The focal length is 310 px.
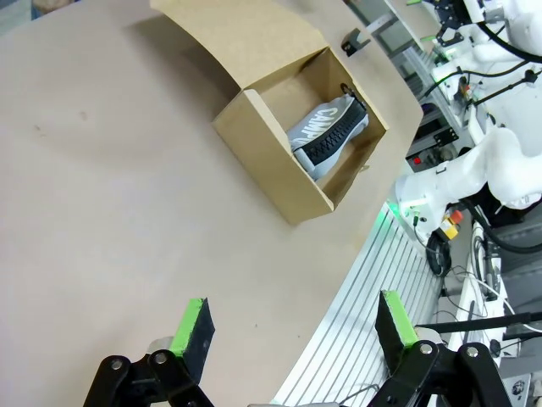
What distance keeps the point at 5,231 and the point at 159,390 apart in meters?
0.27

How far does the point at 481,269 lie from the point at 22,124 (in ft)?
4.20

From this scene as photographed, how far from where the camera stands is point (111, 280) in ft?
0.93

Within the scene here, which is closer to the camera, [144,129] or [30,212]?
[30,212]

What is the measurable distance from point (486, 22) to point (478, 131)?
1.50 metres

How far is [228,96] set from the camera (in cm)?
42.8

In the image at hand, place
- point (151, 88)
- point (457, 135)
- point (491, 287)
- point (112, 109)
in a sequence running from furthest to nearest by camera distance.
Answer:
point (457, 135)
point (491, 287)
point (151, 88)
point (112, 109)

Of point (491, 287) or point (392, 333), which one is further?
point (491, 287)

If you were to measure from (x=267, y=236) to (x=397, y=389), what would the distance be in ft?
1.12

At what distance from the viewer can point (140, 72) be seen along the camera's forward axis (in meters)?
0.36

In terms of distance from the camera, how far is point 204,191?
372mm

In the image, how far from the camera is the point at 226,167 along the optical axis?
0.40m

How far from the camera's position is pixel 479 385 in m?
0.07

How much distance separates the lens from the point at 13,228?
0.23 meters

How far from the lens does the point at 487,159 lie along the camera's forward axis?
656 mm

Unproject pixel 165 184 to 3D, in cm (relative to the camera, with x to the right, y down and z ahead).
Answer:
(-12.3, -2.8, 34.5)

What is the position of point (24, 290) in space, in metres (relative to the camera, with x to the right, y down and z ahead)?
(-0.243, 0.081, 0.225)

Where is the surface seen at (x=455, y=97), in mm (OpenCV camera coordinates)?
(1167, -703, 1621)

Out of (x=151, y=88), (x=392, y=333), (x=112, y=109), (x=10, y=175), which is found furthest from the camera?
(x=151, y=88)

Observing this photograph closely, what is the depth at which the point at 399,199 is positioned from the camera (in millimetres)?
851

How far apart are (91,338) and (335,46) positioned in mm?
726

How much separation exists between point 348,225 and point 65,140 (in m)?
0.43

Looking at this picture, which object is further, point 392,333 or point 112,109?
point 112,109
